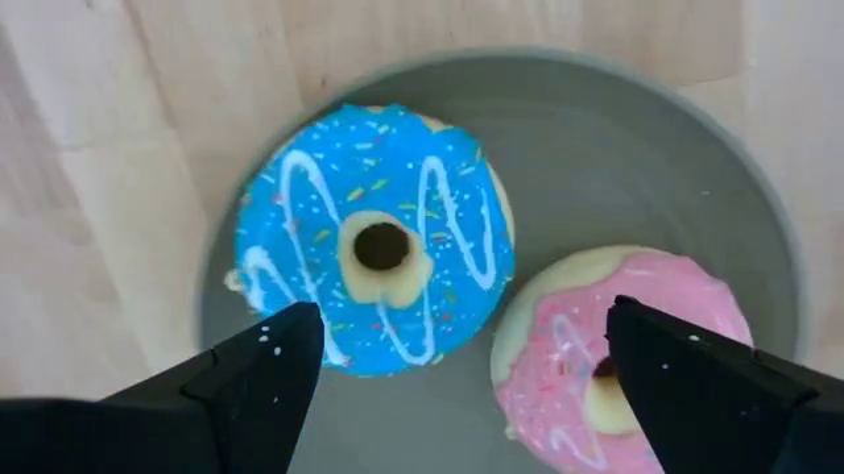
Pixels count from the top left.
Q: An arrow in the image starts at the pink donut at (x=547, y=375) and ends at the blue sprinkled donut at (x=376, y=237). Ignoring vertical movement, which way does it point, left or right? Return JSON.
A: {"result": "left"}
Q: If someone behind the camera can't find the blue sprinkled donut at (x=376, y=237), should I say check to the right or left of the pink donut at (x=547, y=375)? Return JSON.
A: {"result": "left"}
